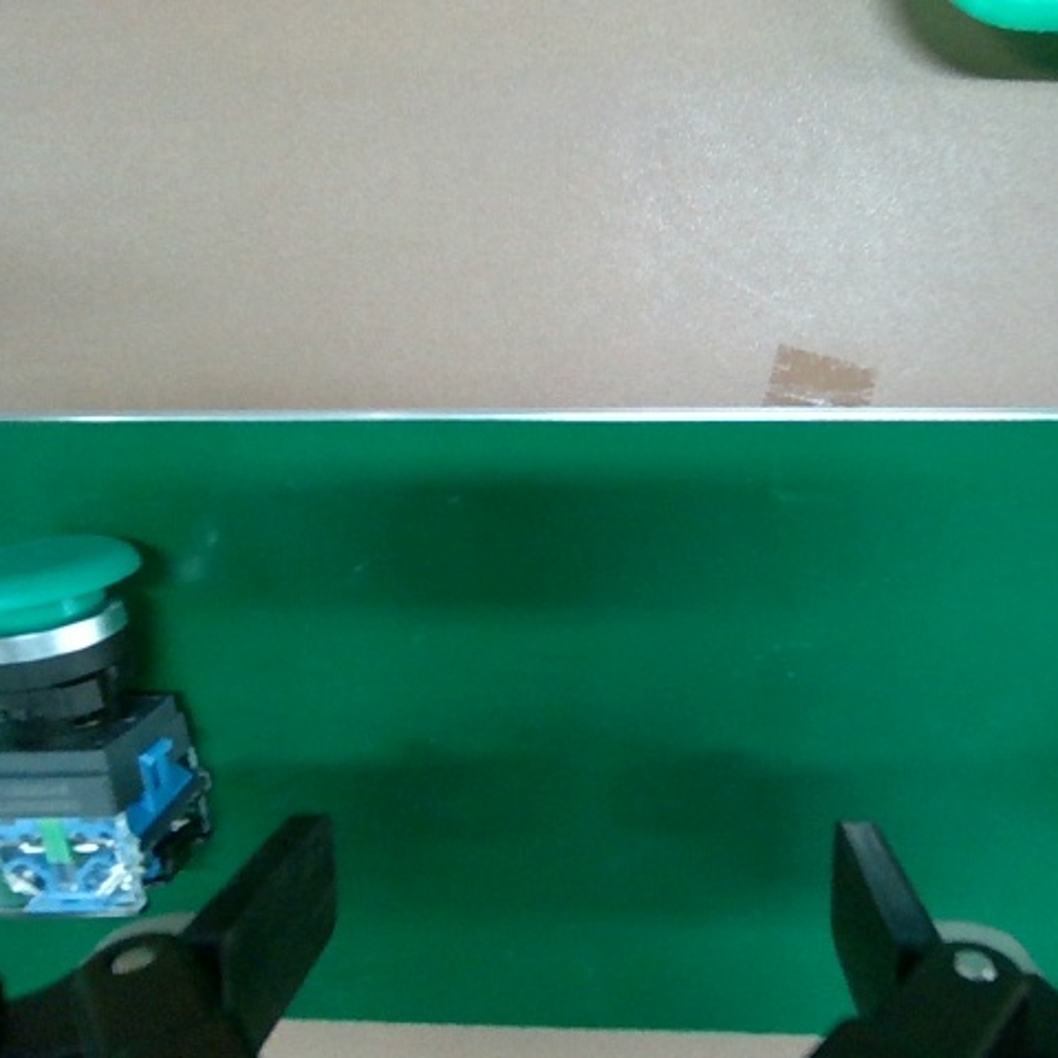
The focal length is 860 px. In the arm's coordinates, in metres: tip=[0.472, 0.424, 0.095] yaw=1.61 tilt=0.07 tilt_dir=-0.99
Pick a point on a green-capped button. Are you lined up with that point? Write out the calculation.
Green-capped button: pixel (36, 585)
Where the gripper would land: (606, 774)
Gap right in the image ~ -0.112 m
Gap up in the image ~ 0.049 m
Image right, in the arm's axes = (cos(yaw), sin(yaw)) = (cos(1.61), sin(1.61)) = (-0.039, 0.999)
Image up, in the arm's axes = (-sin(yaw), cos(yaw)) = (-0.999, -0.039)
Move = gap right * image right + gap up * image up = -0.112 * (-0.039, 0.999) + 0.049 * (-0.999, -0.039) = (-0.045, -0.114) m
Target = tip + move = (0.472, 0.424) + (-0.045, -0.114) = (0.427, 0.310) m
Length of the move = sqrt((-0.045)**2 + (-0.114)**2) = 0.123 m
Lined up (within 0.02 m)? 0.123 >= 0.02, so no
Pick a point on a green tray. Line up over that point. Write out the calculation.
Green tray: pixel (585, 673)
Where the gripper would land: (606, 774)
Gap right in the image ~ -0.004 m
Gap up in the image ~ 0.024 m
Image right, in the arm's axes = (cos(yaw), sin(yaw)) = (cos(1.61), sin(1.61)) = (-0.039, 0.999)
Image up, in the arm's axes = (-sin(yaw), cos(yaw)) = (-0.999, -0.039)
Move = gap right * image right + gap up * image up = -0.004 * (-0.039, 0.999) + 0.024 * (-0.999, -0.039) = (-0.024, -0.005) m
Target = tip + move = (0.472, 0.424) + (-0.024, -0.005) = (0.448, 0.419) m
Length of the move = sqrt((-0.024)**2 + (-0.005)**2) = 0.025 m
Lined up before the move (within 0.02 m)? 0.025 >= 0.02, so no
